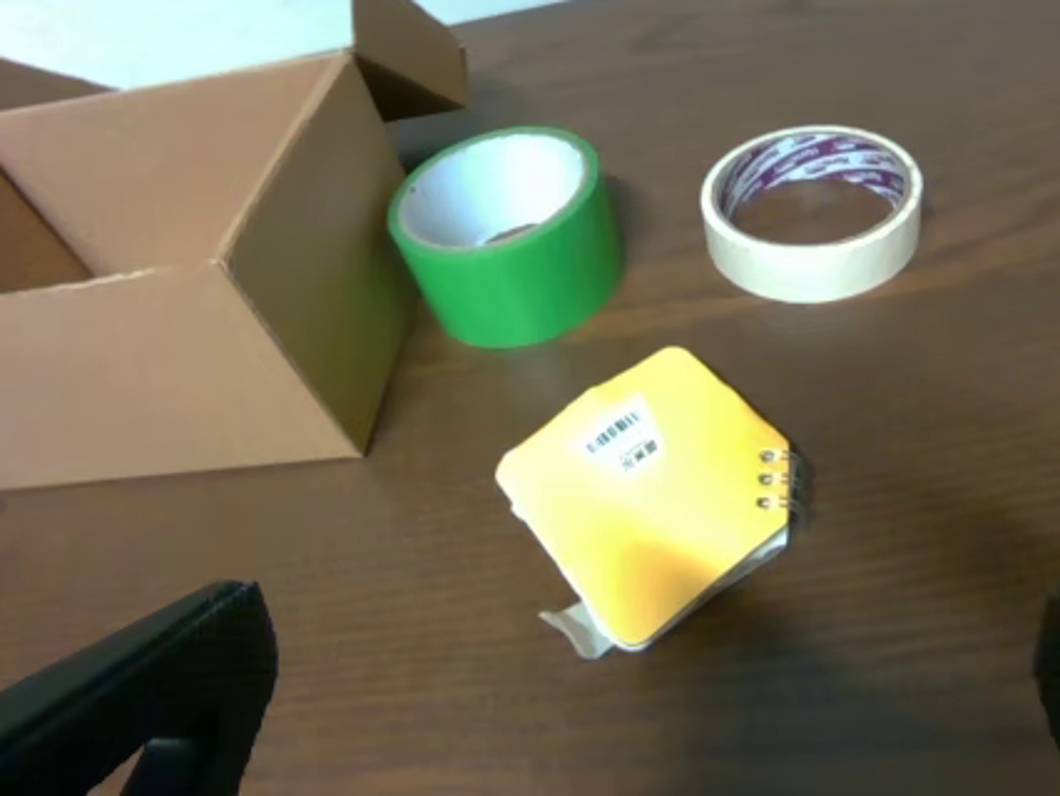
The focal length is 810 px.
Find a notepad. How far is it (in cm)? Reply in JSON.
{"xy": [650, 493], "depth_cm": 24.9}
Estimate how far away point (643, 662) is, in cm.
23.2
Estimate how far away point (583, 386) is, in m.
0.312
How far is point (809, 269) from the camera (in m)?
0.311
